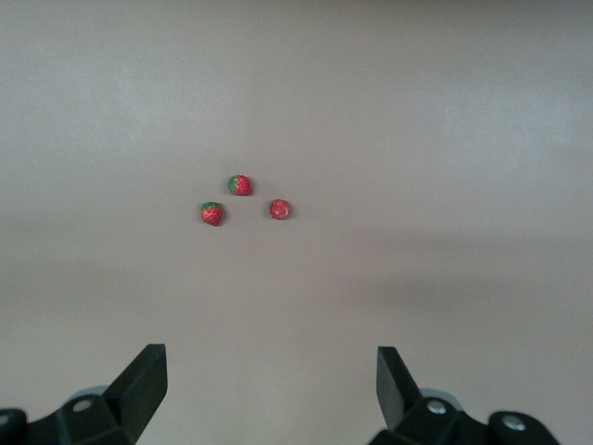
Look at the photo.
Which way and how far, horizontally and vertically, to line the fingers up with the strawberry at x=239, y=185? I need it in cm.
That's 7.3 cm left and 7.3 cm up.

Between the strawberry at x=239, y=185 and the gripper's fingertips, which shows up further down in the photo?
The gripper's fingertips are further down in the photo.

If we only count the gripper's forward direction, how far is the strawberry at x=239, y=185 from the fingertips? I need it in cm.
About 37.6 cm, forward only.

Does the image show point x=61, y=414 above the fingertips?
No.

